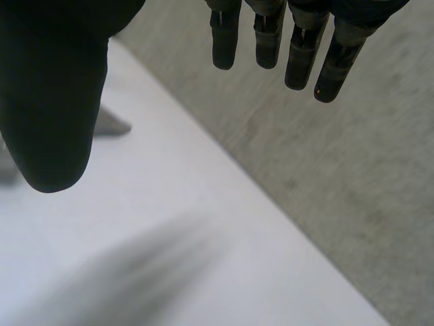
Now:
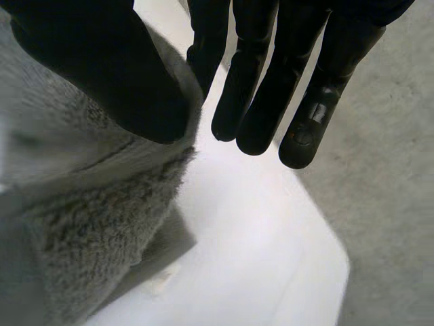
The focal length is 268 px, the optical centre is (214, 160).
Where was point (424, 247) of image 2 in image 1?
out of view
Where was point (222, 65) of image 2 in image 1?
[234, 161]
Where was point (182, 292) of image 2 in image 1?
out of view
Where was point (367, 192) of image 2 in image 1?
[404, 268]
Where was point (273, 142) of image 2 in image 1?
[297, 228]
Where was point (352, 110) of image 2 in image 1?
[367, 190]
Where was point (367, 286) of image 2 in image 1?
out of view
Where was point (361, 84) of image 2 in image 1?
[370, 167]
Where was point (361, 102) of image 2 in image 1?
[375, 182]
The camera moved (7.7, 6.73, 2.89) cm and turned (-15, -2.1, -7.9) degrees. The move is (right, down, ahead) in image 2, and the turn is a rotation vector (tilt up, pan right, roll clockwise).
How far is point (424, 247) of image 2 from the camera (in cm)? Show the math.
In image 1: out of view, so can't triangulate
Estimated depth ≈ 56.5 cm
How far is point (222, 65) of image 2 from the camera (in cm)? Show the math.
In image 1: (234, 161)
Lens distortion: small
Corrected for the turn = (234, 161) rotated by (15, 2.1, 7.9) degrees = (249, 93)
Disparity in y = 93 - 65 = 28 px
Pixels from centre = 93 - 160 = -67 px
Depth = (focal length · move down - pixels from centre · move ahead) / disparity = (268 · 6.73 - (-67) · 2.89) / 28 = (1803.64 - (-193.63)) / 28 = 1997.27 / 28 = 71.3 cm
